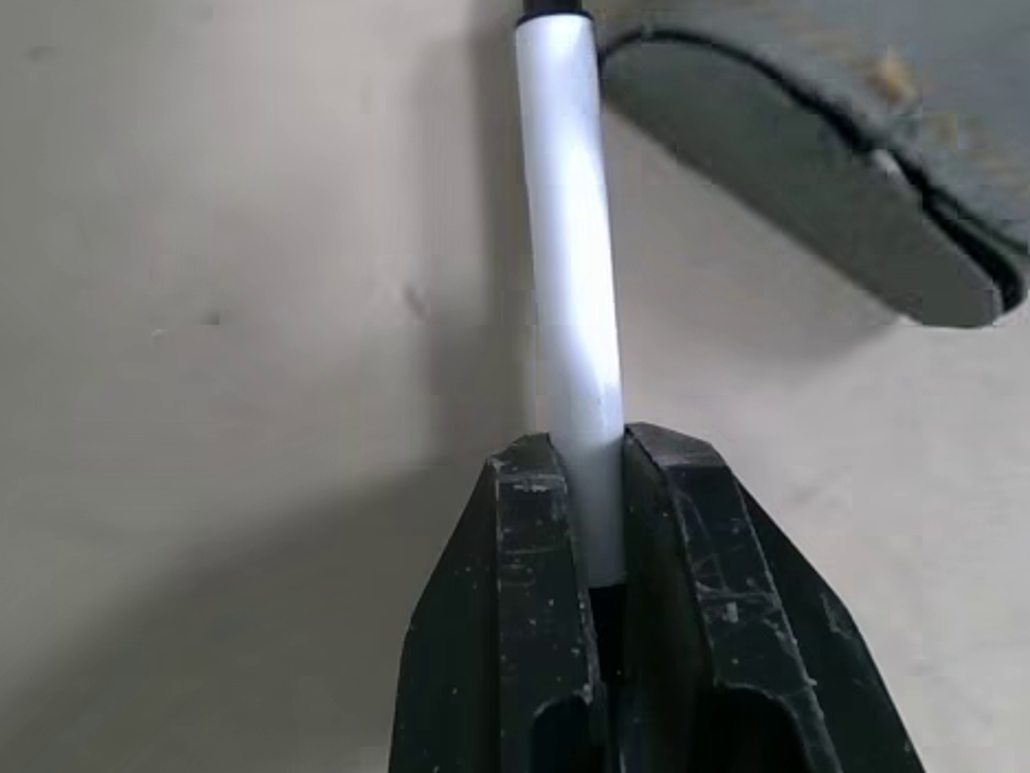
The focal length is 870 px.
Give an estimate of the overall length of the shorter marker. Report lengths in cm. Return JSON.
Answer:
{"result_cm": 6.4}
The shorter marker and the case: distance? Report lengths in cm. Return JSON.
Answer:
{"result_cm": 4.0}
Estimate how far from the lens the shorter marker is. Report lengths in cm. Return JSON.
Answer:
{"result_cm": 9.7}
